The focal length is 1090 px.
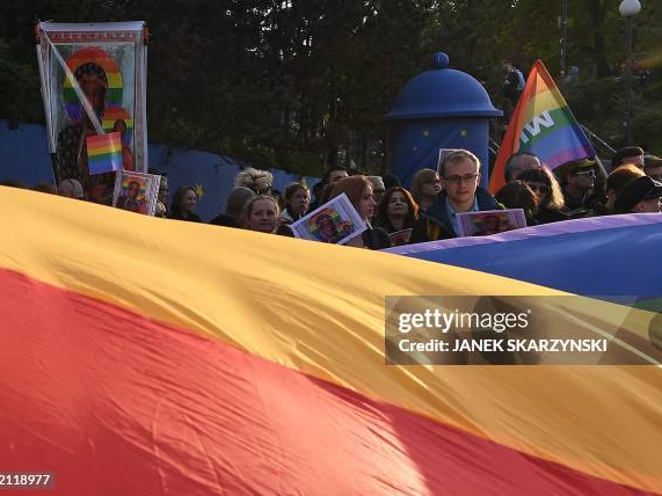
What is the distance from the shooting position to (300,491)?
2300 millimetres

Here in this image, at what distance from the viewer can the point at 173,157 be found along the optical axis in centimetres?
1561

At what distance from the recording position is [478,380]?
111 inches

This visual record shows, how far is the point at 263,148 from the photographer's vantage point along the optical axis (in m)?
18.2

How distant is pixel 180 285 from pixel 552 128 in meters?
7.82

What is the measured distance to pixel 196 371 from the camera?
245 cm

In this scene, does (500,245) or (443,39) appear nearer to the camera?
(500,245)

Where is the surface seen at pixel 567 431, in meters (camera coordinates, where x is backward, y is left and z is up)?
(-2.73, -0.59, -0.46)

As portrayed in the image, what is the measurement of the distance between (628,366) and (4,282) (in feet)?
5.28

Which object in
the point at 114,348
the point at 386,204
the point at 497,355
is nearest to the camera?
the point at 114,348

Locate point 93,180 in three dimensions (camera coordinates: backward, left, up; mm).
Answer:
(-8289, 1807, 516)

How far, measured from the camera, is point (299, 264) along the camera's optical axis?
9.68ft

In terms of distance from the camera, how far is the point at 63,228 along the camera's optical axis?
283 cm

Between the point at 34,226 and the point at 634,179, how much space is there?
3.48m

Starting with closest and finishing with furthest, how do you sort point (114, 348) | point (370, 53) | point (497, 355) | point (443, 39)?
1. point (114, 348)
2. point (497, 355)
3. point (370, 53)
4. point (443, 39)

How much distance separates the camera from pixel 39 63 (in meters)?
8.76

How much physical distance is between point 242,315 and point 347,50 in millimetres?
14831

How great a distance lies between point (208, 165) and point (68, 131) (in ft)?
26.9

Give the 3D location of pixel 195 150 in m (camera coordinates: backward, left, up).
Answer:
(-16.17, 2.01, 1.45)

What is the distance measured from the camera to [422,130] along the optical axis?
1375cm

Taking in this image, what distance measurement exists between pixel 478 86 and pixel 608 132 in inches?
1007

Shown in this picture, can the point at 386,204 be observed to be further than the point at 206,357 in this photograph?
Yes

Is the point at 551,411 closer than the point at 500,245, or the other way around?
the point at 551,411
